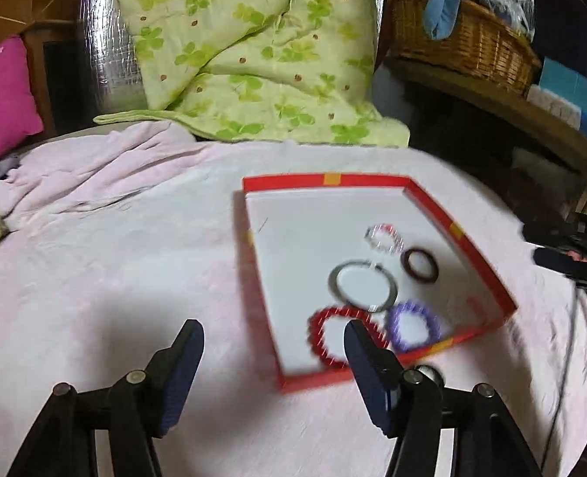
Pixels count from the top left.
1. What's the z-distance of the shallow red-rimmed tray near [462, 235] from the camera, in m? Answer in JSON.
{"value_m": 0.301}
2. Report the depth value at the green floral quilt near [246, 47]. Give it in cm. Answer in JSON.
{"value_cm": 62.6}
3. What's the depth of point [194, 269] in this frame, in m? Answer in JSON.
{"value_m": 0.254}
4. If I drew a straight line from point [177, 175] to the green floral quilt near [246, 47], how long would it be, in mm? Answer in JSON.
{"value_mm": 492}
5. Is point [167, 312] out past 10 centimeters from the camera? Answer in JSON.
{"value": true}
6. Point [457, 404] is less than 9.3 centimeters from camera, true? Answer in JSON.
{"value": true}
